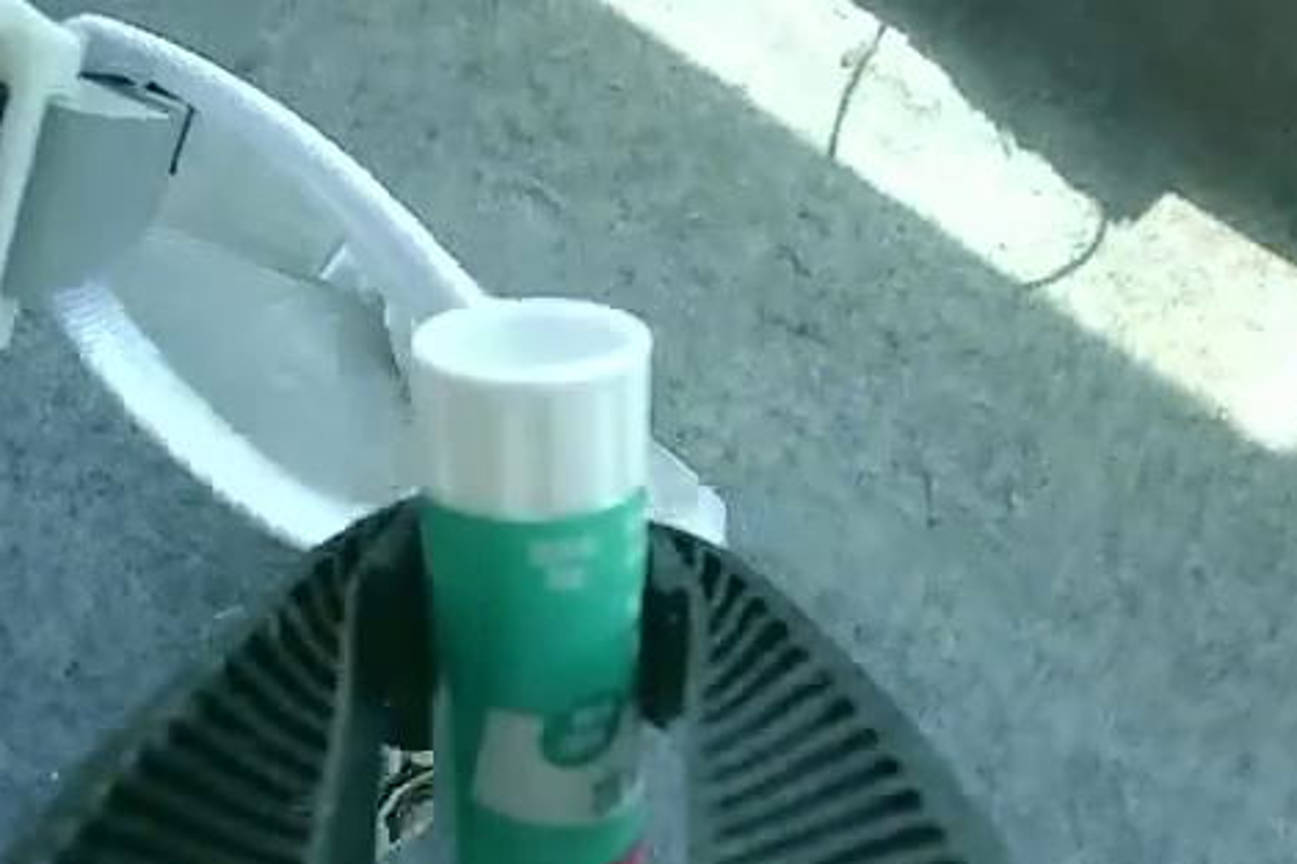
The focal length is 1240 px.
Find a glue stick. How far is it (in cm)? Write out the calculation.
Location: (533, 478)
Edge pixels: (437, 634), (638, 634)
Size in the image = 638 - 437 = 201 px
Physical size ≈ 1.9 cm
Distance from the camera = focal length · physical size / size in the image = 1240 · 1.9 / 201 = 11.7 cm
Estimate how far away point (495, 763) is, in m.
0.118
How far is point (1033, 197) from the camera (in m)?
0.414
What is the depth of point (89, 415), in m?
0.365
